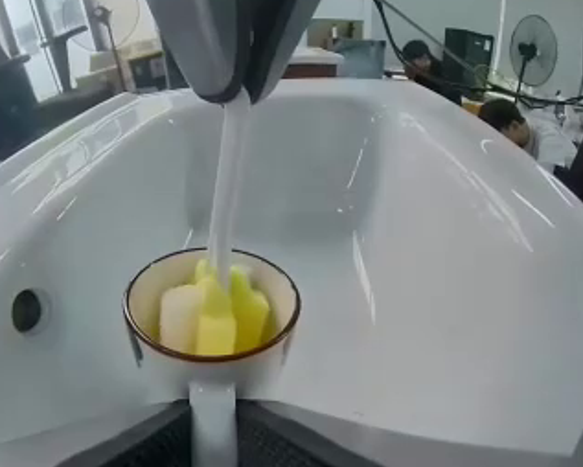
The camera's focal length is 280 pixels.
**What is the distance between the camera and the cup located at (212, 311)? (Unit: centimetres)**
11.4

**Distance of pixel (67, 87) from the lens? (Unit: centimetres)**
97.4

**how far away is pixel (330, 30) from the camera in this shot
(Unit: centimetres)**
275.3

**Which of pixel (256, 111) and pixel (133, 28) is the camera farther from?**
pixel (133, 28)

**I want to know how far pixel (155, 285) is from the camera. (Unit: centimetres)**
11.6

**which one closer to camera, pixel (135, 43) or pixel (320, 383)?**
pixel (320, 383)

